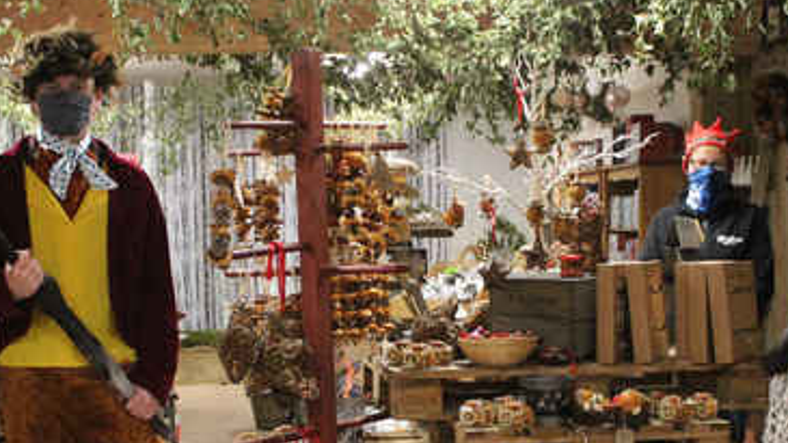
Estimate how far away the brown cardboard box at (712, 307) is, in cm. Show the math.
Edge pixels: (717, 261), (717, 365)
True size: about 32.7 cm
Size in pixels = 365 - 261 = 104 px
Focal length: about 1250 px
Depth = focal length * true size / size in pixels = 1250 * 32.7 / 104 = 393.0 cm
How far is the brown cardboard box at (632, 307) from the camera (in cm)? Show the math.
Edge pixels: (633, 261), (634, 364)
True size: about 32.5 cm
Size in pixels = sqrt((634 - 633)^2 + (364 - 261)^2) = 103 px
Depth = focal length * true size / size in pixels = 1250 * 32.5 / 103 = 394.4 cm
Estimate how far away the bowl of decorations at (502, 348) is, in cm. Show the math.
Edge pixels: (459, 348), (536, 348)
True size: about 24.1 cm
Size in pixels = 536 - 459 = 77 px
Depth = focal length * true size / size in pixels = 1250 * 24.1 / 77 = 391.2 cm
